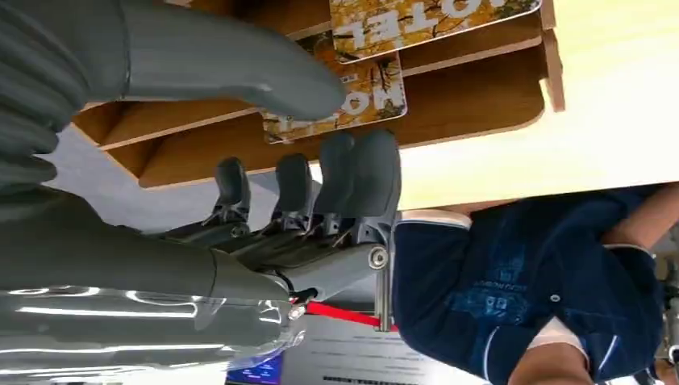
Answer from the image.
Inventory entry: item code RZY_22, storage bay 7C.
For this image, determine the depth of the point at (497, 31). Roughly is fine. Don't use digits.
twelve centimetres
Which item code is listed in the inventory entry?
RZY_22
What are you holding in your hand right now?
You don't appear to be holding anything.
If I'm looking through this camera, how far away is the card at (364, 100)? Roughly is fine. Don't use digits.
thirteen centimetres
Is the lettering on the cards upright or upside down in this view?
Upside down
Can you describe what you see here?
An upside-down view shows a grey robotic hand near a wooden rack with printed cards, with a person in a navy shirt beside a pale tabletop.
